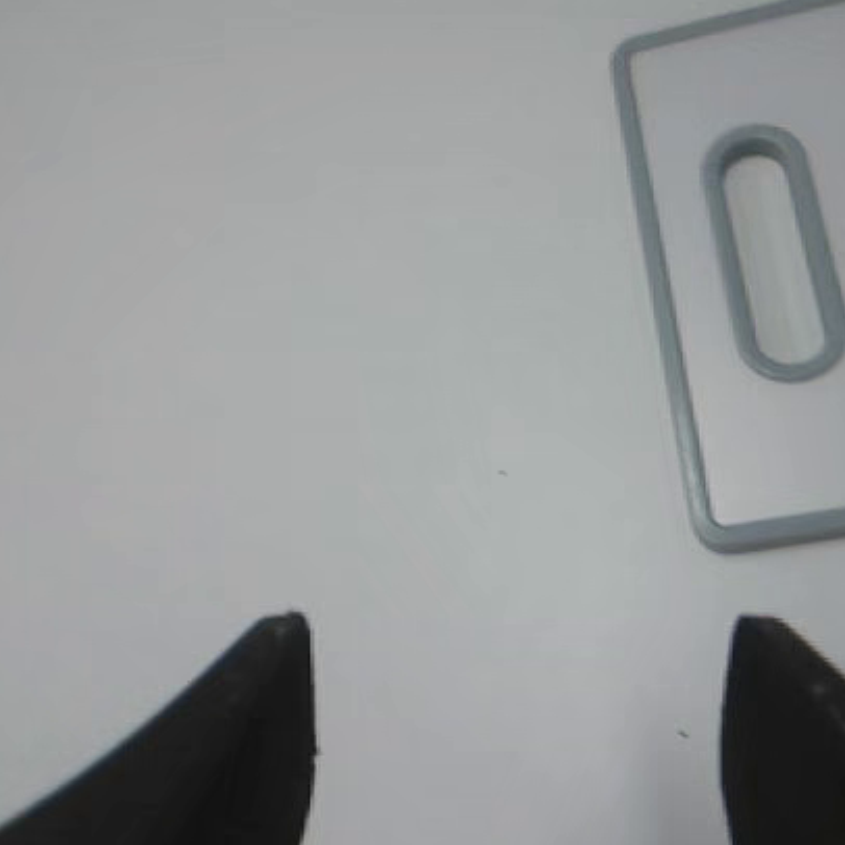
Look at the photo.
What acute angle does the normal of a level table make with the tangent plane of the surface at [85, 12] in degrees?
about 90°

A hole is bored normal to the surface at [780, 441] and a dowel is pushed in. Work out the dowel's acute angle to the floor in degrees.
about 89°

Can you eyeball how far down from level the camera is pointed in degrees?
about 65°

